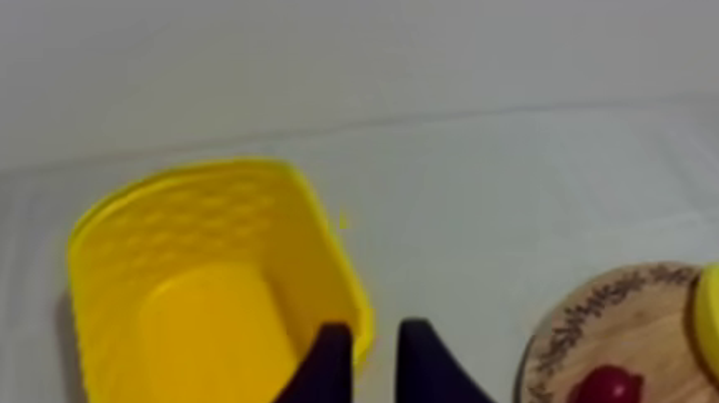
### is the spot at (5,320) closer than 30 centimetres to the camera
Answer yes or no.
No.

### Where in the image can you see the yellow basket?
(313,259)

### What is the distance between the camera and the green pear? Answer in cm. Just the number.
No green pear in view.

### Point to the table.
(506,176)

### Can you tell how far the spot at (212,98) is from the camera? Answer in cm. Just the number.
68.1

